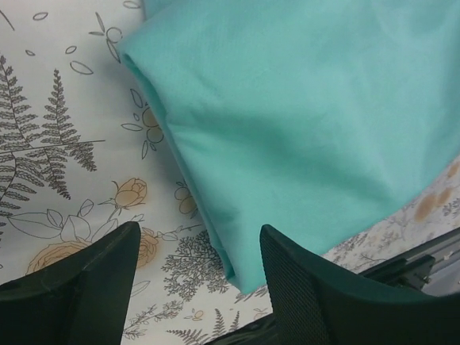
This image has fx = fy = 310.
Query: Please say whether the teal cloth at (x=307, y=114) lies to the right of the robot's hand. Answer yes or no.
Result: yes
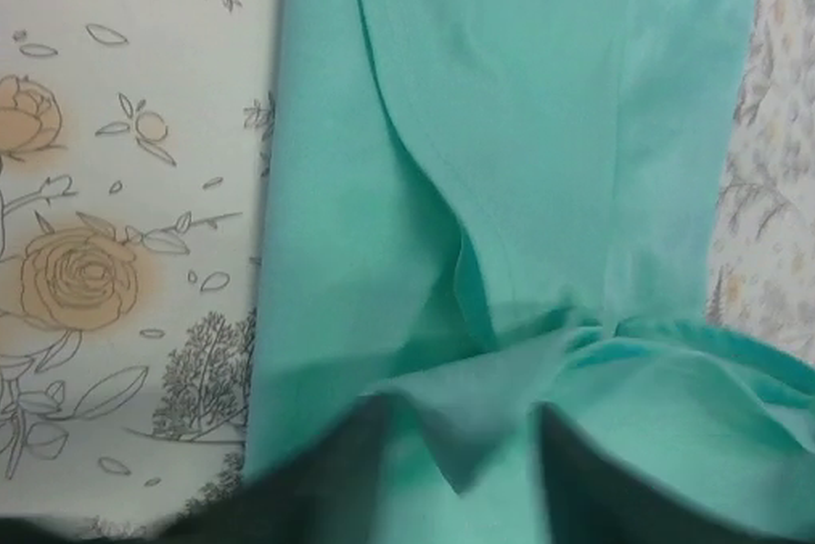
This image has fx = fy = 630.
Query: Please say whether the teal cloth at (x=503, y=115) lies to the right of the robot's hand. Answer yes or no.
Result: yes
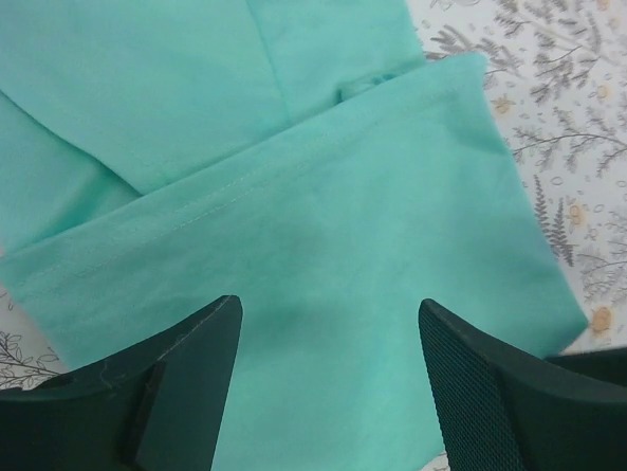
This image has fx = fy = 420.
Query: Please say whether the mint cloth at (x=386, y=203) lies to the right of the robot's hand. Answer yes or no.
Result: yes
